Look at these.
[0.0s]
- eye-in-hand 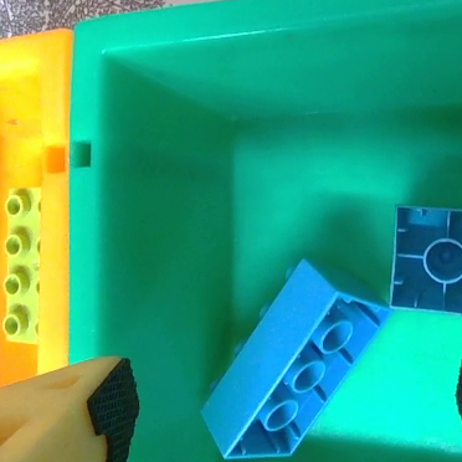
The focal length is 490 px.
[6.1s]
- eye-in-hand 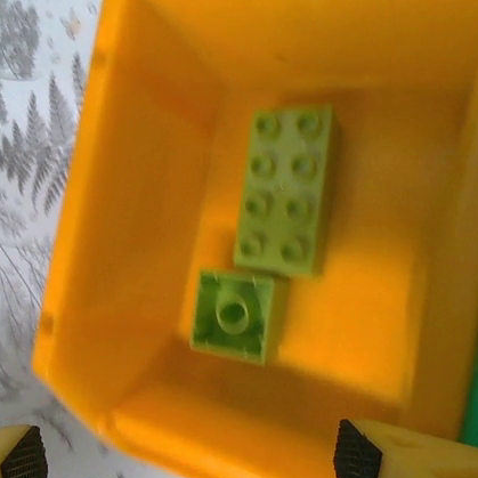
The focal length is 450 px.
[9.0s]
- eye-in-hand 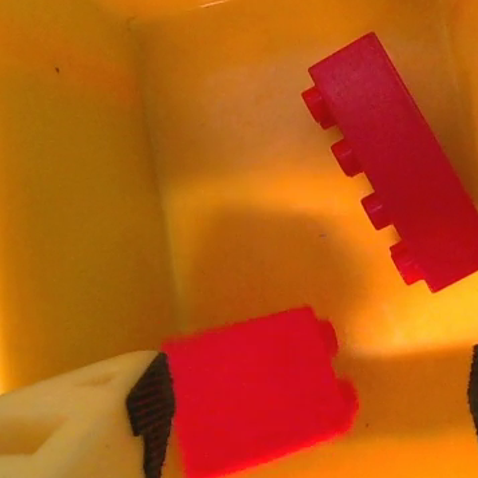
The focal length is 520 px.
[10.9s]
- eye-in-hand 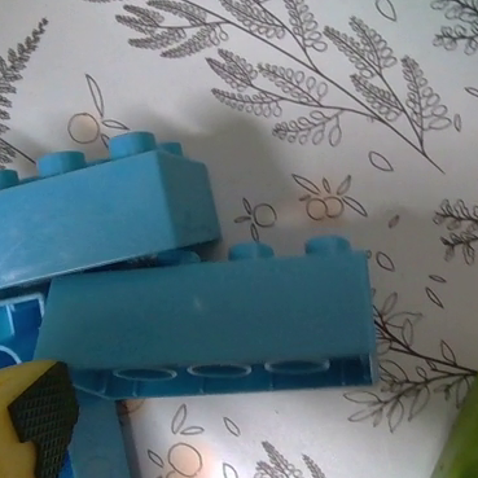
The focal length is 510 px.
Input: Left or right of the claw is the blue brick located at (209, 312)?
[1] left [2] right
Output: 1
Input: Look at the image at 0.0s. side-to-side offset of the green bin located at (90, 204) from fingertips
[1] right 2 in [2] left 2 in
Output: 2
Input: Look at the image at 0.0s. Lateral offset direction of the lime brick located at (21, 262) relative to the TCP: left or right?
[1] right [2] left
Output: 2
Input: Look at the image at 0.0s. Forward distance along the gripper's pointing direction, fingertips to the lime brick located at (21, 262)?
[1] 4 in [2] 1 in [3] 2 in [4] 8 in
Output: 1
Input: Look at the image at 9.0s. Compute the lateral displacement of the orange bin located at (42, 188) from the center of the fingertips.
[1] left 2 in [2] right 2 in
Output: 1
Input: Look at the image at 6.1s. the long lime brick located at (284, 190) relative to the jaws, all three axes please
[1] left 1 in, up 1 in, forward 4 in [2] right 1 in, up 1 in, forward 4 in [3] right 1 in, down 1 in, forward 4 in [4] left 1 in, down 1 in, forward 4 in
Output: 2
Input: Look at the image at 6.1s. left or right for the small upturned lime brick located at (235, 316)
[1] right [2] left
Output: 1
